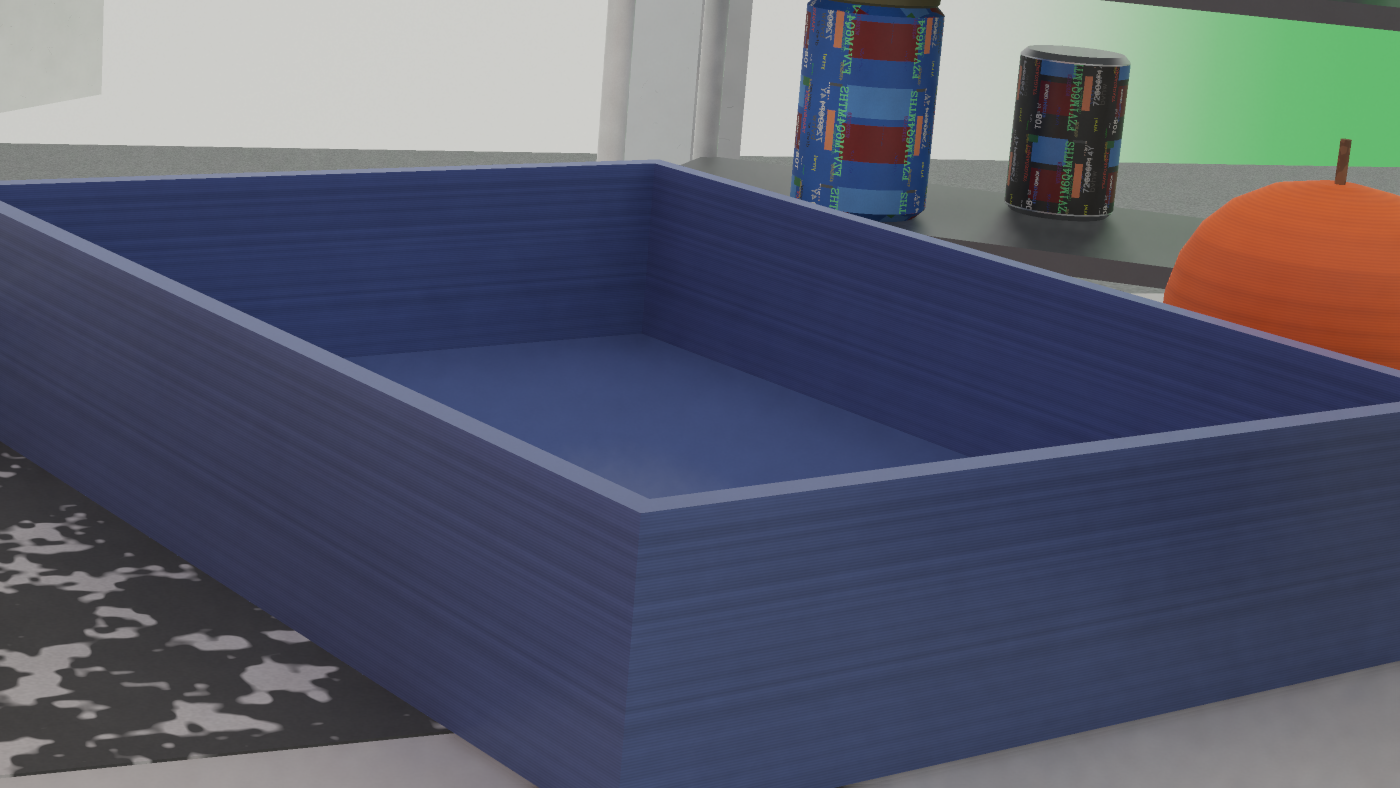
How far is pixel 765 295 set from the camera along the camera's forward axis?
62.2 centimetres

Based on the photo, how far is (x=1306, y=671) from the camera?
448 mm

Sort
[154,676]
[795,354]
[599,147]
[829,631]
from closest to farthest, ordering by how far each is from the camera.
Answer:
1. [829,631]
2. [154,676]
3. [795,354]
4. [599,147]

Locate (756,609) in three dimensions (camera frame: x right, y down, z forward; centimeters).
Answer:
(0.8, 3.1, 36.6)

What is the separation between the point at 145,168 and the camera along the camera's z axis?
475.4 centimetres

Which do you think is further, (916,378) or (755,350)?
(755,350)

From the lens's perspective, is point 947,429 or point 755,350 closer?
point 947,429

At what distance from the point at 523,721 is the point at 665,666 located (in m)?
0.030

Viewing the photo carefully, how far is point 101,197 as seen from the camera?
1.854 ft

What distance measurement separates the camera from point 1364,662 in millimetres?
458

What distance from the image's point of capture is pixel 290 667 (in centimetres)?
41.6

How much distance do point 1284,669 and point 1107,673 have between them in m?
0.045

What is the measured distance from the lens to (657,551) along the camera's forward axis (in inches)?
13.89

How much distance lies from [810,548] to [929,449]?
20.6 centimetres

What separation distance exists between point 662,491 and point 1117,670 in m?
0.131

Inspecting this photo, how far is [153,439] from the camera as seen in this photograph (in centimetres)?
47.1

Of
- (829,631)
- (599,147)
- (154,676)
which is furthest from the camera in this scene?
(599,147)

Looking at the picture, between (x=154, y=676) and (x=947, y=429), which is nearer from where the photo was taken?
(x=154, y=676)

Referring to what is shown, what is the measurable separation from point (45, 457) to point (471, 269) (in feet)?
0.475

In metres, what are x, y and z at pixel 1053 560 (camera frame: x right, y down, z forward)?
(0.055, 0.026, 0.402)

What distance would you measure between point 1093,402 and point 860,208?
112.0 cm

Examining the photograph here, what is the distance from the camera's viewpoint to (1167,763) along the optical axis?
0.407 meters

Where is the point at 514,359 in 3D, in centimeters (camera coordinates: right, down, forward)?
(-4.5, -0.8, 62.5)
